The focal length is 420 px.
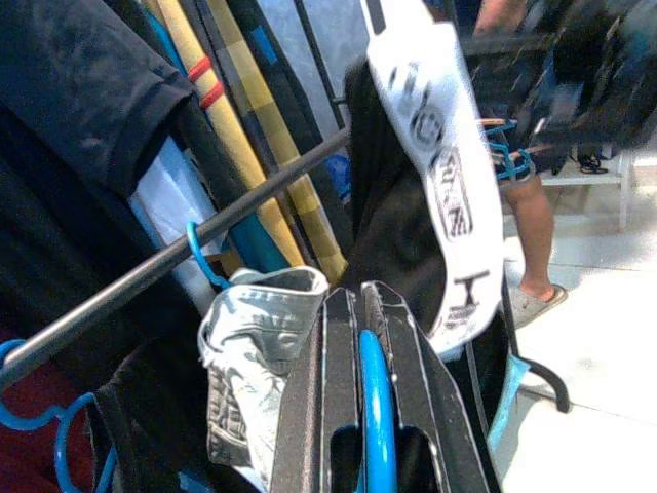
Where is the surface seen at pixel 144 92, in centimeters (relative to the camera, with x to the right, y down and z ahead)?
(-14.8, -12.0, 32.6)

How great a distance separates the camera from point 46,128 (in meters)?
0.330

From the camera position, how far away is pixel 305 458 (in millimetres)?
63

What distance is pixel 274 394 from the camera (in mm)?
317

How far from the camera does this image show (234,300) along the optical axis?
0.356 m

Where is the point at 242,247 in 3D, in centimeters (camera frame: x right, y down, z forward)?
(-11.2, 0.3, 52.3)

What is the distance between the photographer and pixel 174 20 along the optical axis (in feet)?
1.335

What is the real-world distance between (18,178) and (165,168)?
0.117 metres

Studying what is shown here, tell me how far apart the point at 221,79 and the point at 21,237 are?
0.240 meters

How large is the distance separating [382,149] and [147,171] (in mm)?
265

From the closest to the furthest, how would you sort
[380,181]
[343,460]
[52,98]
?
[343,460] → [380,181] → [52,98]

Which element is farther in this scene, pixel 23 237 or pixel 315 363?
pixel 23 237

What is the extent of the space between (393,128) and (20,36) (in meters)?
0.304

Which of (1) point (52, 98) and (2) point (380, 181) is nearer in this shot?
(2) point (380, 181)

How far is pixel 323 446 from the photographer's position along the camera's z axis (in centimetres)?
6.2

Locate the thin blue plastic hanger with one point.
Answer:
[378, 411]

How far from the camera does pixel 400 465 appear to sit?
6.5 cm

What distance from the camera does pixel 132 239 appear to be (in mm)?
401
